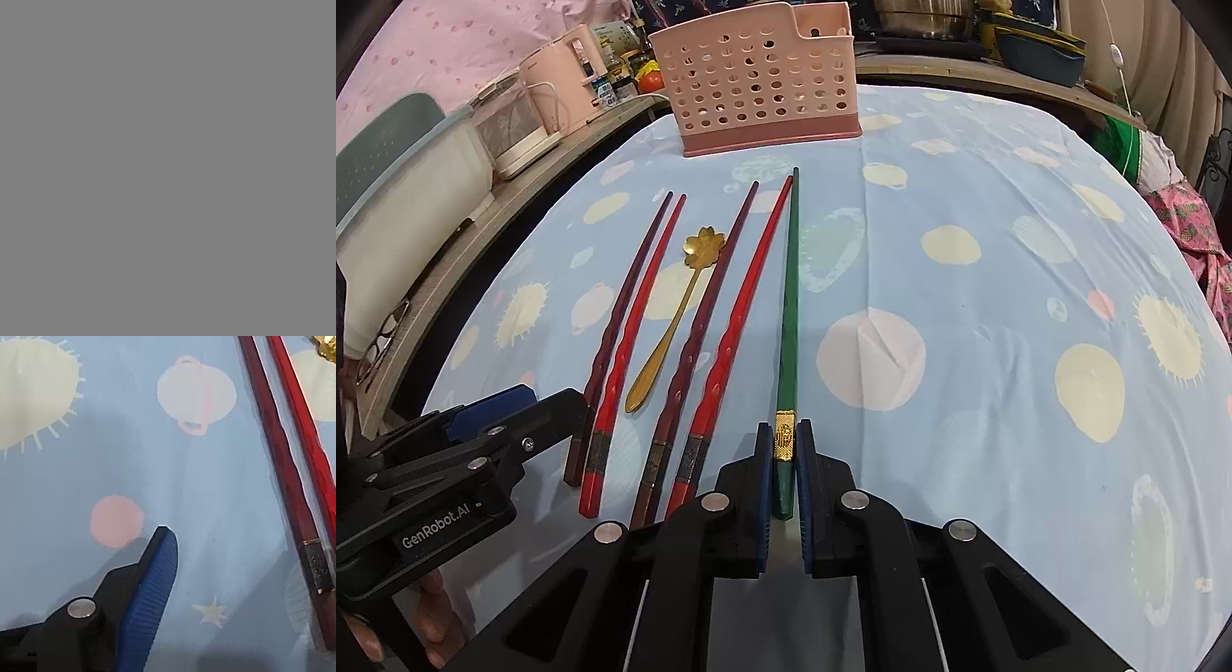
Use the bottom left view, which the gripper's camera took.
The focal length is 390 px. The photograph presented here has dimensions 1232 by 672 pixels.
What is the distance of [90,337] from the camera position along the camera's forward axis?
17.5 cm

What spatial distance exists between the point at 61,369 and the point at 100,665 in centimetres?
13.4

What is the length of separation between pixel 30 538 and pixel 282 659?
94 millimetres

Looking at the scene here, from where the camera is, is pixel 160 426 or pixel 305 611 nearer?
pixel 305 611

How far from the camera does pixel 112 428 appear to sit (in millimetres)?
152

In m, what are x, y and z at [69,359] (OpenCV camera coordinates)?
(-0.049, -0.065, 0.168)

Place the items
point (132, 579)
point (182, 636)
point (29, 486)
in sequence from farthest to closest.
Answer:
1. point (29, 486)
2. point (182, 636)
3. point (132, 579)

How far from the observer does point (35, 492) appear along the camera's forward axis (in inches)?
5.53

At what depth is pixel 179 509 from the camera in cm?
13.8

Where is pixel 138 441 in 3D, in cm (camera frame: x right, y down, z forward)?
(-1.2, -2.4, 14.9)

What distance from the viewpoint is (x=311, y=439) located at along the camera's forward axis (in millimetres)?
147

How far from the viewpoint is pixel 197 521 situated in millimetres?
136

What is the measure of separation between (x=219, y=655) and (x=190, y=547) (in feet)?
0.12

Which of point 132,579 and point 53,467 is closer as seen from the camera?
point 132,579

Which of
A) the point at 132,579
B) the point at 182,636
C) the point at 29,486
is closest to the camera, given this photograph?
the point at 132,579

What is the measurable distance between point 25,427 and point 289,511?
0.362ft

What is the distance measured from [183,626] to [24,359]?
0.451ft

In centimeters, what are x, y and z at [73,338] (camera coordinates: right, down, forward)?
(-5.0, -7.8, 17.4)

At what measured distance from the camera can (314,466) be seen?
142 millimetres

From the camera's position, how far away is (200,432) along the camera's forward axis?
0.496 ft

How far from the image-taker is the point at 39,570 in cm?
12.9

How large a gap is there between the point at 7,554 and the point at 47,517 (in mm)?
21

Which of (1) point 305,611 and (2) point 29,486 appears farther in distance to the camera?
(2) point 29,486
